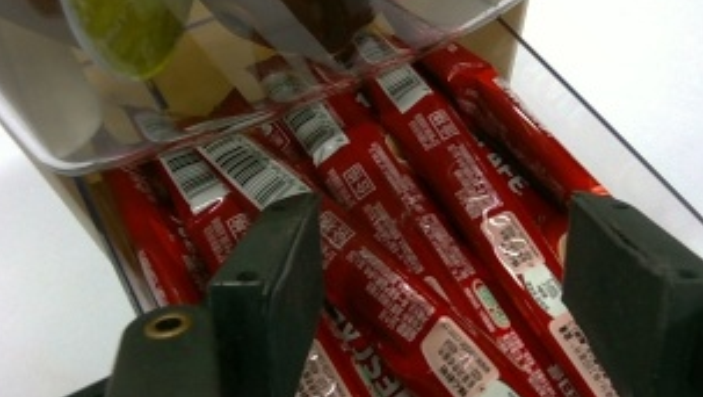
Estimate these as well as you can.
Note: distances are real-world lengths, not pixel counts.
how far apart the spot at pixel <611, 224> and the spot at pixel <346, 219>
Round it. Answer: 0.06 metres.
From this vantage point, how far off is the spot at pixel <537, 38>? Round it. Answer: 0.28 metres.
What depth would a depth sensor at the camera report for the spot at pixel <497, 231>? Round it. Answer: 0.13 metres.
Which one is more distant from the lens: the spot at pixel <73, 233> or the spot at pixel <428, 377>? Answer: The spot at pixel <73, 233>.
